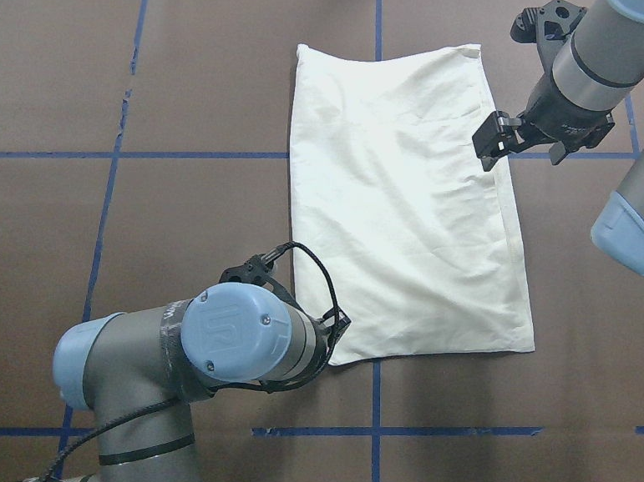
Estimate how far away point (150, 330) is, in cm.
47.4
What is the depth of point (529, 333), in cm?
79.8
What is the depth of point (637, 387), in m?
0.78
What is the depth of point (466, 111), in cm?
91.0
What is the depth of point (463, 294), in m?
0.81
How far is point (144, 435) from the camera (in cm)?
46.2
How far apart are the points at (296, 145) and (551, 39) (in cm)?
43.1
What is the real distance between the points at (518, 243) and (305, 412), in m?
0.38
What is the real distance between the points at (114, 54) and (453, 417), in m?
0.78
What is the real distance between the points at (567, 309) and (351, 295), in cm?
30.3
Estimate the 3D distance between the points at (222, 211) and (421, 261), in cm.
30.2
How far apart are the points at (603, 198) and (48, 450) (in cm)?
83.4
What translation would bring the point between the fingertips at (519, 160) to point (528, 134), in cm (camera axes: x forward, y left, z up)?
-8.9, 1.0, 1.8
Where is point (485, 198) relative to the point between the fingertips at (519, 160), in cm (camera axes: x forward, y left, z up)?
14.2, 2.0, -4.1
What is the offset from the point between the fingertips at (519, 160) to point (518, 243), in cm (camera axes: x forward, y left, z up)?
11.7, -2.3, -10.7
